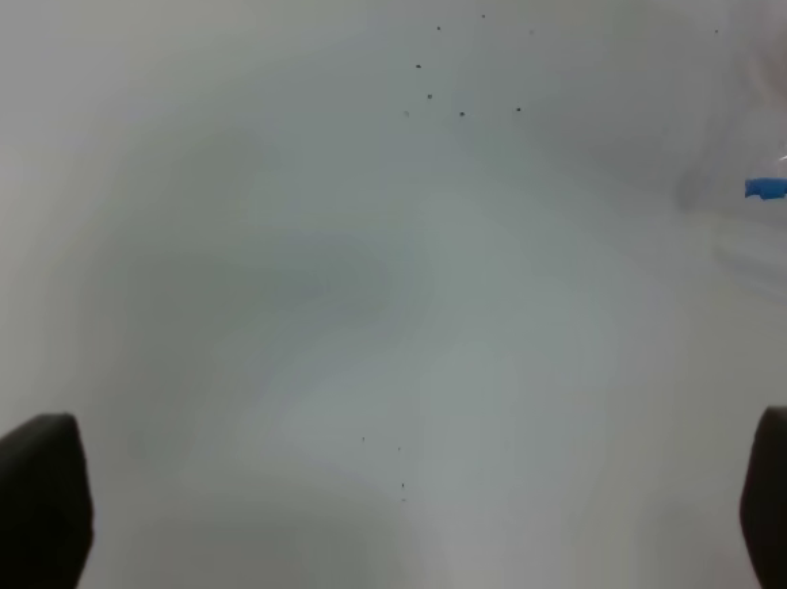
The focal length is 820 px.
**Question:** How far should the hand move laterally to line up with the zipper strip @ (780, 188)? Roughly is fine. Reply in plain English.
**Answer:** Something like 21 cm to the right.

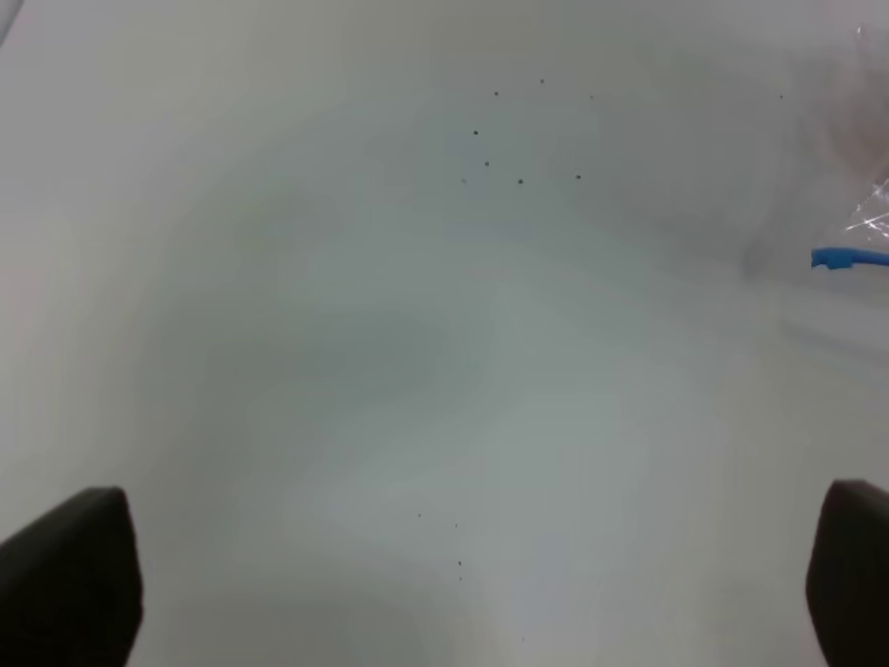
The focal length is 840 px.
**Question:** How far should the hand move laterally to line up with the blue strip @ (848, 256)? Roughly is fine. Reply in plain English.
**Answer:** Something like 21 cm to the right.

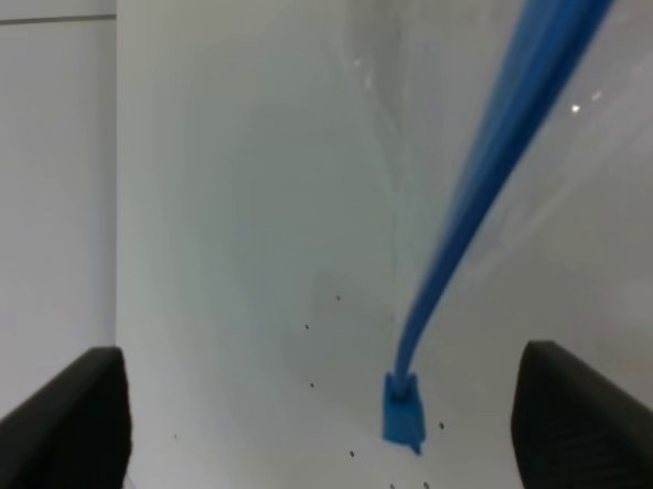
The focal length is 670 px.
**Question:** How far should the hand move laterally to line up with the strip @ (477, 204)? Roughly is fine. Reply in plain English.
**Answer:** Something like 5 cm to the right.

